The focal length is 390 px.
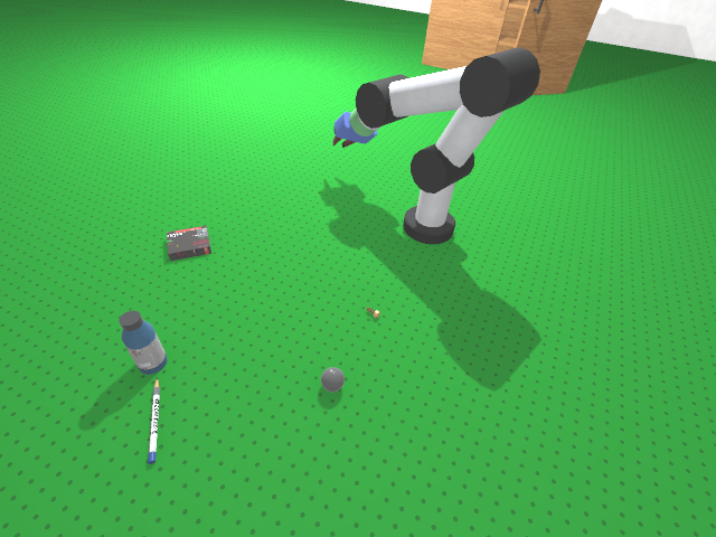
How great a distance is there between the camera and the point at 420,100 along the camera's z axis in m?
0.810

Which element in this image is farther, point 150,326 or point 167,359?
point 167,359

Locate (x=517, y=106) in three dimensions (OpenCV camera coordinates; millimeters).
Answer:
(702, -712, 1717)

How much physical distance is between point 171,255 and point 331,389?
0.485m

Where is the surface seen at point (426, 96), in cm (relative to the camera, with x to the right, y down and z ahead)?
(14.0, -34.9, 79.3)

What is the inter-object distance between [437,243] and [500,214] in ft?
0.822

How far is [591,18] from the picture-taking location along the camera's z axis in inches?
65.71

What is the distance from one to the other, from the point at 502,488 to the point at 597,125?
62.62 inches

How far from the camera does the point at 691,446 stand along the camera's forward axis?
627 mm

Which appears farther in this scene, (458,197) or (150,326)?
(458,197)

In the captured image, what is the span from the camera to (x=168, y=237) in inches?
35.14

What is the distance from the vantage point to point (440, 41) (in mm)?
1997

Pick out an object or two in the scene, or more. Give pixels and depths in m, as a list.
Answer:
- bottle [142, 342]: 0.611 m
- ball [332, 379]: 0.635 m
- pencil [153, 424]: 0.592 m
- box [188, 243]: 0.883 m

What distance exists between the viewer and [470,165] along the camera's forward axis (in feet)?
2.887

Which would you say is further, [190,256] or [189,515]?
[190,256]

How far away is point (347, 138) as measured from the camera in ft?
3.418

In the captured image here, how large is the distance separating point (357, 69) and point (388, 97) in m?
1.268

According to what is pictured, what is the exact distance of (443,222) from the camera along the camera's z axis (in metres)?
0.967
